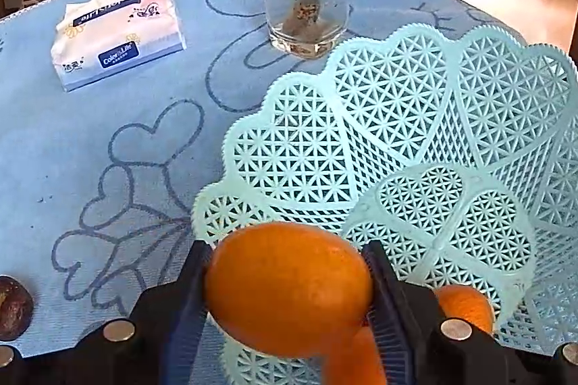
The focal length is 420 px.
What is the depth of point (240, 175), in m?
0.208
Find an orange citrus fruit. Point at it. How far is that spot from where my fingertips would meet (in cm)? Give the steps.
Where the fingertips would meet: at (286, 262), depth ≈ 12.9 cm
Orange citrus fruit: at (286, 289), depth ≈ 9.7 cm
Forward = object depth - fingertip depth = 9.7 - 12.9 = -3.2 cm
Right of the fingertips ≈ 0.0 cm
Down from the fingertips ≈ -0.2 cm
Straight-line distance = √(forward² + right² + down²) = √((-3.2)² + 0.0² + (-0.2)²) = 3.2 cm
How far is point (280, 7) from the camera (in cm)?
32.2
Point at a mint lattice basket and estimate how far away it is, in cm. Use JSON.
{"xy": [492, 173], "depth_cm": 21.1}
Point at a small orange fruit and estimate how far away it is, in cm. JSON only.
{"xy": [354, 377], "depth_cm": 12.7}
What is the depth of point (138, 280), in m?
0.212
